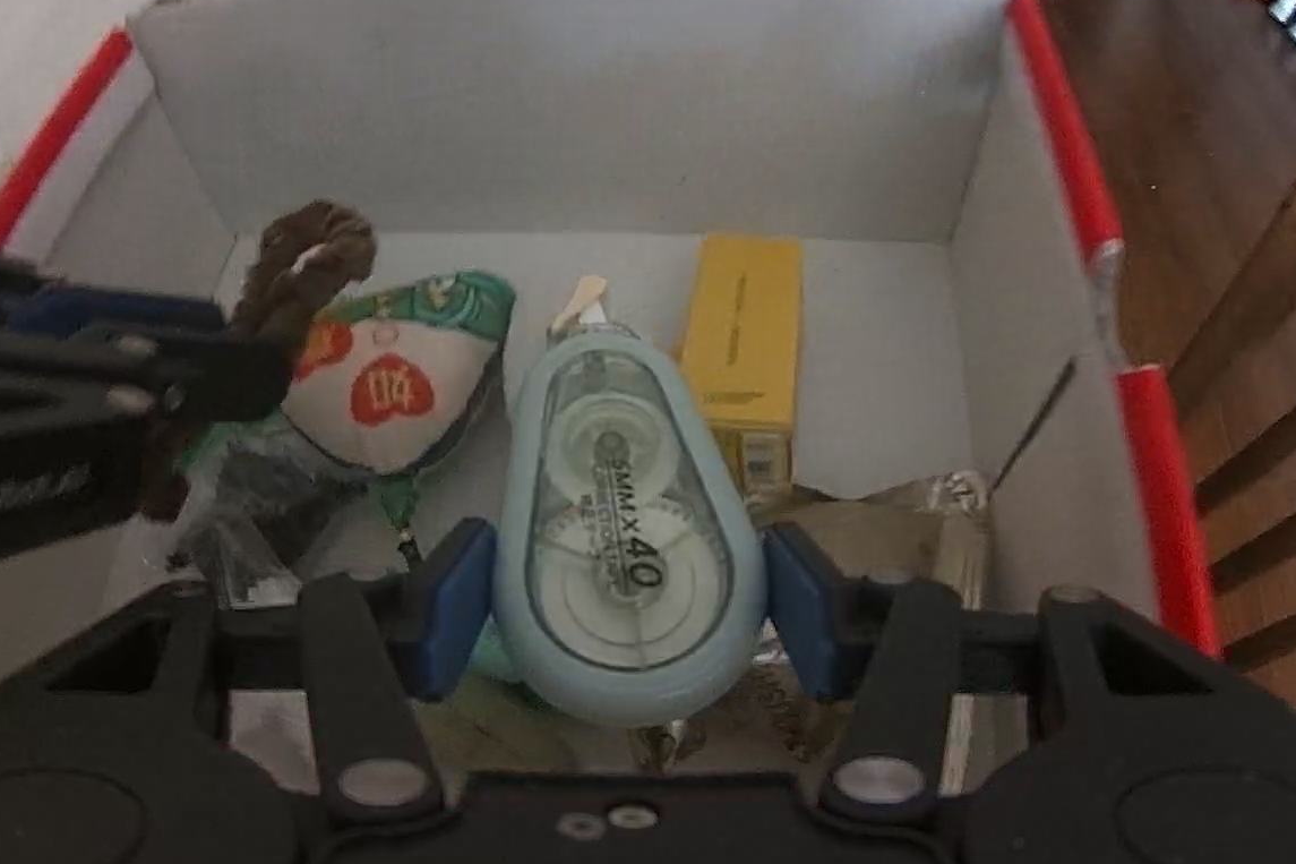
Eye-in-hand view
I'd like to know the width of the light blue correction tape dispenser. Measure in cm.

4.3

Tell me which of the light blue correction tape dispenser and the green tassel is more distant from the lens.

green tassel

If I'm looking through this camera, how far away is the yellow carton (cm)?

22.1

